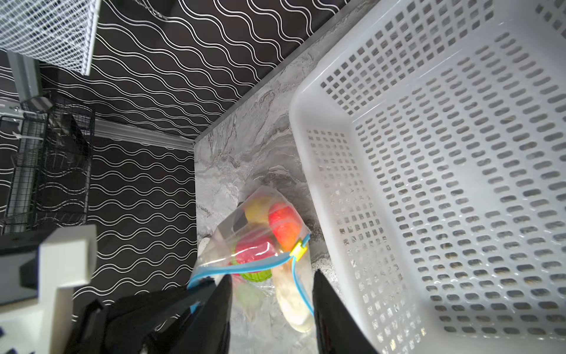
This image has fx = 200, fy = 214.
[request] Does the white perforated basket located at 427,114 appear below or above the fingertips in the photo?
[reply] The white perforated basket located at 427,114 appears above the fingertips in the photo.
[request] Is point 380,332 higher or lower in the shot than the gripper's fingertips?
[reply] In the shot, point 380,332 appears lower than the gripper's fingertips.
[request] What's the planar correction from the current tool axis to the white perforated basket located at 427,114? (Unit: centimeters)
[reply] To center the white perforated basket located at 427,114 on the tool axis, the gripper moves 19 cm to the right and 4 cm up.
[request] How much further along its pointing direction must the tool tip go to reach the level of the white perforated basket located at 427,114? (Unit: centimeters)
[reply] Close to 18 cm.
